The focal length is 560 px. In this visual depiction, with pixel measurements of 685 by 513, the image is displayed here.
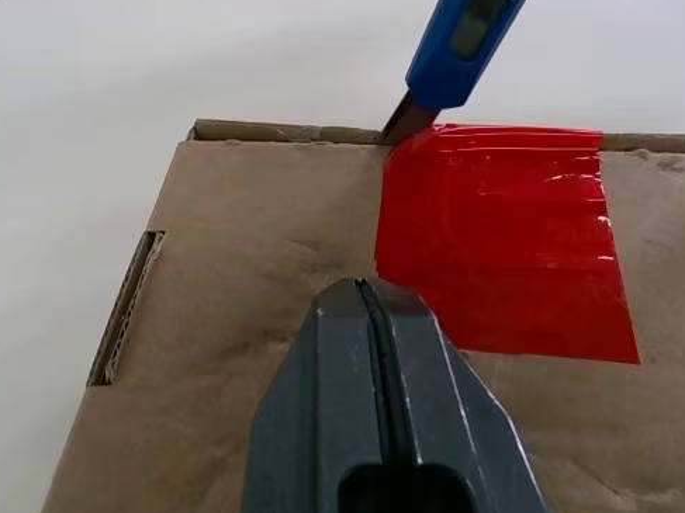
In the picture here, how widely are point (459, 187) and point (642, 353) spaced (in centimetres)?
4.8

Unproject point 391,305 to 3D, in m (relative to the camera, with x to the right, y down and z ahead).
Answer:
(0.007, 0.007, 0.078)

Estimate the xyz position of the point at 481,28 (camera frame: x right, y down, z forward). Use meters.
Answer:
(0.026, -0.042, 0.104)

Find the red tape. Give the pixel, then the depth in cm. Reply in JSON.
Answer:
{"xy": [502, 236], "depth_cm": 11.6}

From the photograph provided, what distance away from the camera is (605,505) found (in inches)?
3.37

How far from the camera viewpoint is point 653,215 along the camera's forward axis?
0.119 m

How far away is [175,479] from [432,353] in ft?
0.156

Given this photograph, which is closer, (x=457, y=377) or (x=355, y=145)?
(x=457, y=377)

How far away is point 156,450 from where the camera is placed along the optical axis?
8.9cm

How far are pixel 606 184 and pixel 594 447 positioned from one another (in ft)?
0.194

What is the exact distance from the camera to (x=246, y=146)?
133 millimetres

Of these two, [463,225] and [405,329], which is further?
[463,225]

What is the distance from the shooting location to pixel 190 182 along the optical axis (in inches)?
5.06

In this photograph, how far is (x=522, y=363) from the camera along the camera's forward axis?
0.332 feet

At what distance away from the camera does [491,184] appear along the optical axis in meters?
0.123

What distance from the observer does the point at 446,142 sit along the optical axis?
12.8cm

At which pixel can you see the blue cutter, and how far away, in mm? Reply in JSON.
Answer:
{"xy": [481, 14], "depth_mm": 102}
